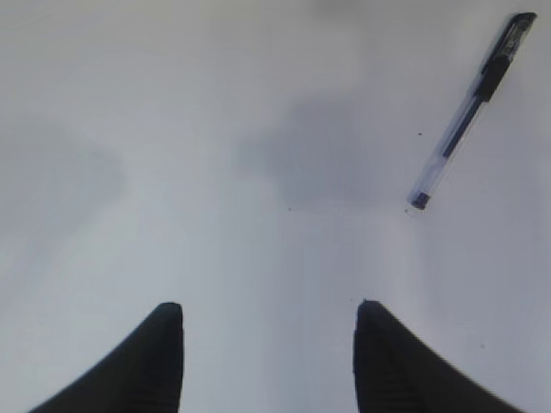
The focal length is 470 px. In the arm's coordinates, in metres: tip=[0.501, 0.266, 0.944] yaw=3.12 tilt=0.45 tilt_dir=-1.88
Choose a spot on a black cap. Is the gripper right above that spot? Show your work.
Black cap: at (510, 43)
Where the gripper would land: (227, 280)
Offset right in the picture: about 0.182 m
Offset up in the picture: about 0.155 m
Picture right, in the arm's axes = (cos(yaw), sin(yaw)) = (cos(3.12), sin(3.12)) = (-1.000, 0.022)
Picture up, in the arm's axes = (-sin(yaw), cos(yaw)) = (-0.022, -1.000)
Move = offset right * picture right + offset up * picture up = 0.182 * (-1.000, 0.022) + 0.155 * (-0.022, -1.000) = (-0.185, -0.151) m
Goal = tip + move = (0.501, 0.266) + (-0.185, -0.151) = (0.316, 0.115) m
Length of the move = sqrt((-0.185)^2 + (-0.151)^2) = 0.239 m
Lined up (within 0.02 m)? 0.239 >= 0.02, so no
